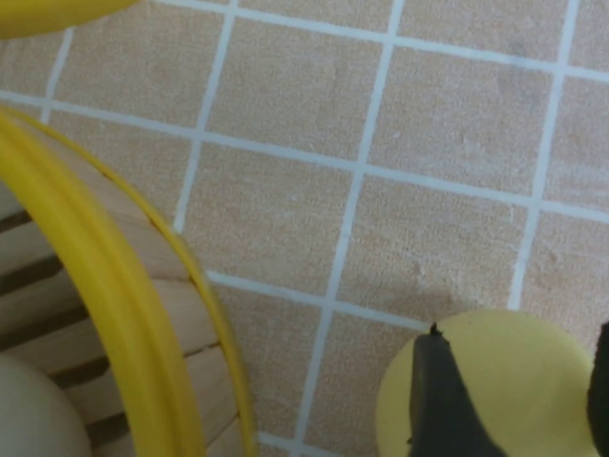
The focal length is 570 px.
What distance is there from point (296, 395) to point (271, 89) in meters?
0.091

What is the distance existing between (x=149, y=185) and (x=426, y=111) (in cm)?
8.5

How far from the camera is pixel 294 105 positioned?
6.80 inches

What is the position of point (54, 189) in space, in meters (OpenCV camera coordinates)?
(-0.045, -0.007, 0.105)

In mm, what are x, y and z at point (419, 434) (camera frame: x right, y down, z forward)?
(17, 30, 85)

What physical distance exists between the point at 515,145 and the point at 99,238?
119 mm

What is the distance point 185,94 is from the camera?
17.8cm

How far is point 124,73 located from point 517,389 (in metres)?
0.142

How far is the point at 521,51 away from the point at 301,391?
0.385 ft

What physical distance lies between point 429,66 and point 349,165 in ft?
0.123

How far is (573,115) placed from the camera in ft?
0.553

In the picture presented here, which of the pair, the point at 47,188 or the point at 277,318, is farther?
the point at 277,318

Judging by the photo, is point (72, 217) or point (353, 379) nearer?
point (72, 217)

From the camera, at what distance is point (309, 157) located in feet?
0.558

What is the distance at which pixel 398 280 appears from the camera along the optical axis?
163mm

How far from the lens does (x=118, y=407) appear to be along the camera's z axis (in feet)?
0.427

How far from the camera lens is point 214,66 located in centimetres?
17.9

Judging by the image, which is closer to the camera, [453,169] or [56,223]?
[56,223]

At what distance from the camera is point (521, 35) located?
172mm

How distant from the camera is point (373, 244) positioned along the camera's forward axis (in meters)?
0.165

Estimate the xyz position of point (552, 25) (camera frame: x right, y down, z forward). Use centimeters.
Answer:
(7.3, -5.9, 17.2)
